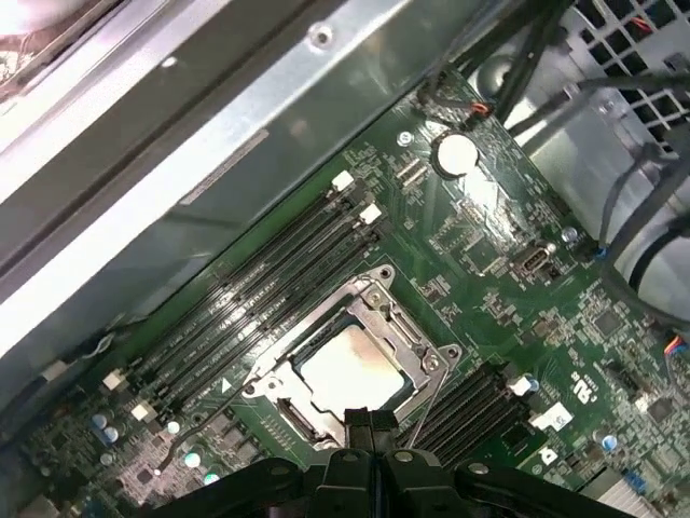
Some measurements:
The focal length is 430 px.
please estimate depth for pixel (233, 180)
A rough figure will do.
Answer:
128 millimetres
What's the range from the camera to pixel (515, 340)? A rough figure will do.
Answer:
231 millimetres
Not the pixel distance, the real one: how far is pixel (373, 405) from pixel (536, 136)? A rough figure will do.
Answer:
173 millimetres
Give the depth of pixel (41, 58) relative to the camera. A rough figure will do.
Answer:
237 millimetres
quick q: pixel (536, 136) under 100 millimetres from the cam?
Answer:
no
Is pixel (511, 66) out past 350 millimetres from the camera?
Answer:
no
